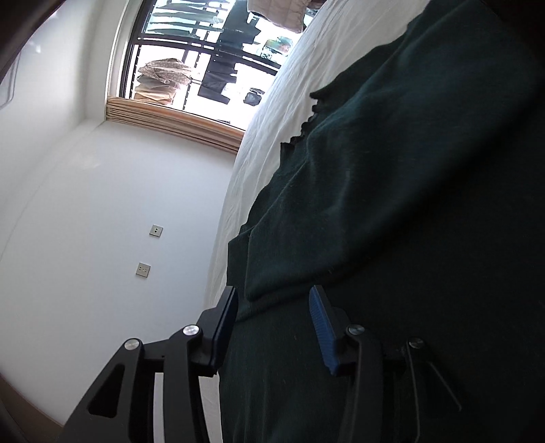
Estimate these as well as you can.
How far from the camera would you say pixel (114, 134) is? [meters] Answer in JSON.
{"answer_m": 1.75}
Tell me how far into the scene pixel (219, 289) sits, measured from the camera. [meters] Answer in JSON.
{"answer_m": 0.48}
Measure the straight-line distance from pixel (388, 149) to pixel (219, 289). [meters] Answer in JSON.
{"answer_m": 0.47}
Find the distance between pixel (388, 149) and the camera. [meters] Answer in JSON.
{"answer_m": 0.10}
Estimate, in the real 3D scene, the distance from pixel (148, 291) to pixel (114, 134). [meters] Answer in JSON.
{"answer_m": 2.00}
